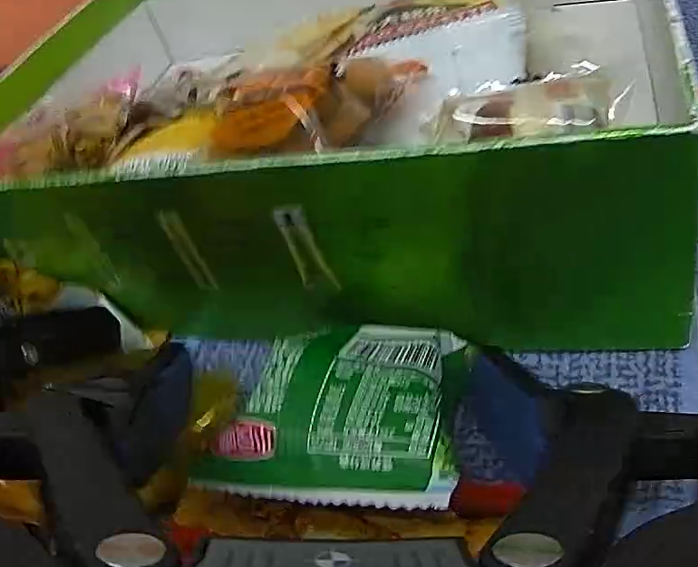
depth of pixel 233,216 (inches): 6.4
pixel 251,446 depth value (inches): 5.0
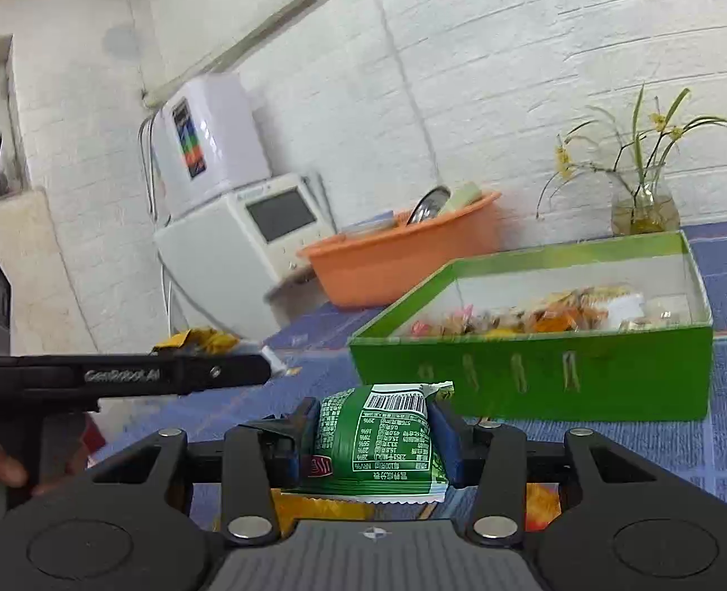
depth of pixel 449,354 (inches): 11.2
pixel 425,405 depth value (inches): 4.8
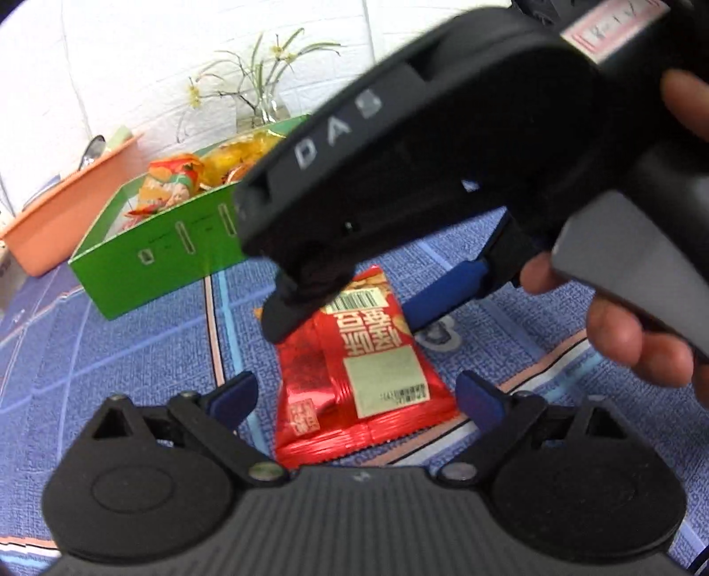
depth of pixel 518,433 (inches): 2.8
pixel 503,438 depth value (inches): 2.8
